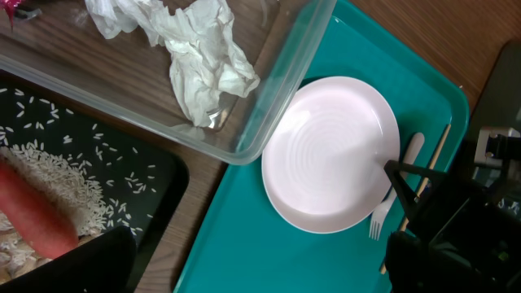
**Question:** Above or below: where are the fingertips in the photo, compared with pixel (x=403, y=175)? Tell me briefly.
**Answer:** In the photo, the fingertips are below pixel (x=403, y=175).

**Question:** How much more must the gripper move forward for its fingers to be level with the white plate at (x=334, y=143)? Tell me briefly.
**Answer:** That'd be 0.225 m.

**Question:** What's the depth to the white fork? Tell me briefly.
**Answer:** I'd say 0.363 m.

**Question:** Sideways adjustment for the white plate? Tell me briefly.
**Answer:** It comes to 0.090 m right.

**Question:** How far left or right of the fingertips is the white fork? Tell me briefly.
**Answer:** Best guess: 0.164 m right.

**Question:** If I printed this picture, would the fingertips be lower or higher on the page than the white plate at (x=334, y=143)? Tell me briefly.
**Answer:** The fingertips are lower in the picture.

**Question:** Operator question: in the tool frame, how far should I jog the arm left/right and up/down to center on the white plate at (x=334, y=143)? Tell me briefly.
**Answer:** You'd move 0.090 m right and 0.067 m down.

